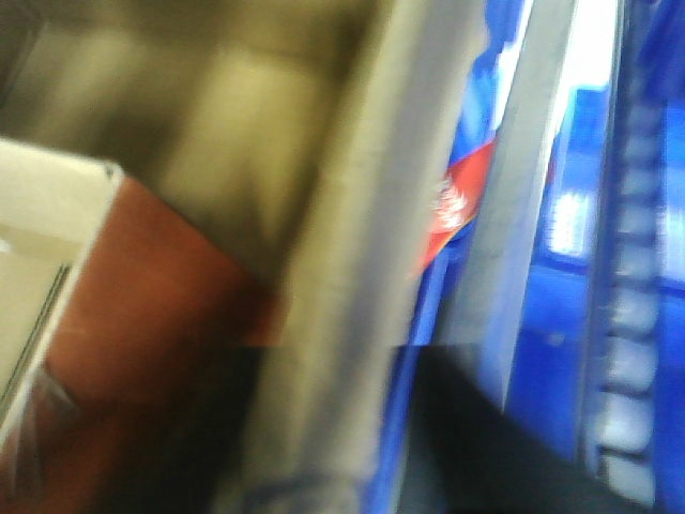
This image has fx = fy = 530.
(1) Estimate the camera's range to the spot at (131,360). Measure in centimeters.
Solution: Roughly 13.5cm from the viewpoint.
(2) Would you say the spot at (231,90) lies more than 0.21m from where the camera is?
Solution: yes
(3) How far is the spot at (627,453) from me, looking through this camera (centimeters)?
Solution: Maybe 29.3cm.
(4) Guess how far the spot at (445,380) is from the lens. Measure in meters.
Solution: Its depth is about 0.095m.
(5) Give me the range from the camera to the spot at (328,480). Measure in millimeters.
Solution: Estimated at 94mm.
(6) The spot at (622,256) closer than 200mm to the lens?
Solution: no
